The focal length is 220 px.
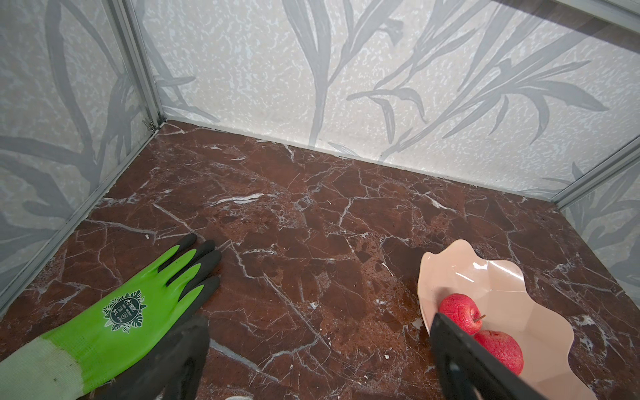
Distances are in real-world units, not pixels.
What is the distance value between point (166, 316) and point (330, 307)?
22.2cm

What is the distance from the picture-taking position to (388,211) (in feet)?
1.66

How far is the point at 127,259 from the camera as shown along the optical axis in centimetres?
32.8

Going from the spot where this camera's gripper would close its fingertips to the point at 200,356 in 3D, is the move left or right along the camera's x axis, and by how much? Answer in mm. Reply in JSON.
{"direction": "left", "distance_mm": 46}

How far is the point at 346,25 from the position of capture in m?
0.43

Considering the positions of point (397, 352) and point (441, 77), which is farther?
point (441, 77)

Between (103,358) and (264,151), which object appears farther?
(264,151)

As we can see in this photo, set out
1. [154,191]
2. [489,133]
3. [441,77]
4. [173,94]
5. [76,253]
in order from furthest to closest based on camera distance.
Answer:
[489,133] → [173,94] → [441,77] → [154,191] → [76,253]

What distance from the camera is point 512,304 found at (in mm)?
389

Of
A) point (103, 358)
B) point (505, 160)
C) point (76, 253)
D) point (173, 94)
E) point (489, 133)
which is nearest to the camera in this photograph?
point (103, 358)

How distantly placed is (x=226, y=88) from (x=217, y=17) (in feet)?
0.42

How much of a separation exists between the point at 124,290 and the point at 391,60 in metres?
0.58

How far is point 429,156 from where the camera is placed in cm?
63.6

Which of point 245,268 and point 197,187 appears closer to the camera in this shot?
point 245,268

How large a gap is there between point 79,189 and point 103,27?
10.71 inches

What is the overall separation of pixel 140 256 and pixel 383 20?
563 millimetres

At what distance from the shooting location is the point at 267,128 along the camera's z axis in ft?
1.93

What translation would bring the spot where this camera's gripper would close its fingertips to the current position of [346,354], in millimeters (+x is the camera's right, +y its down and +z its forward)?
(39, 154, 222)

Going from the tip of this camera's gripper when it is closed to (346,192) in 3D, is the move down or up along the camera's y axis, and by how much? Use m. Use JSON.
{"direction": "up", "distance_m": 0.064}

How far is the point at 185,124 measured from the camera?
20.98 inches

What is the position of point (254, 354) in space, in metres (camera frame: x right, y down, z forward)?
(-0.084, 0.190, 0.293)

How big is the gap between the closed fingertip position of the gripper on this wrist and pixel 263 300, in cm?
27.0

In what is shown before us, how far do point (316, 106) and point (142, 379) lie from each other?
54.7 cm

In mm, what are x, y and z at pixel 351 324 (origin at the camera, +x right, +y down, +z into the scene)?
(49, 178, 342)

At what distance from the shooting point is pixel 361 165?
58.7 cm

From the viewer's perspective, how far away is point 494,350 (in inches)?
12.19

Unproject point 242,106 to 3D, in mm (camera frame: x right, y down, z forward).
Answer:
(-186, -210, 548)
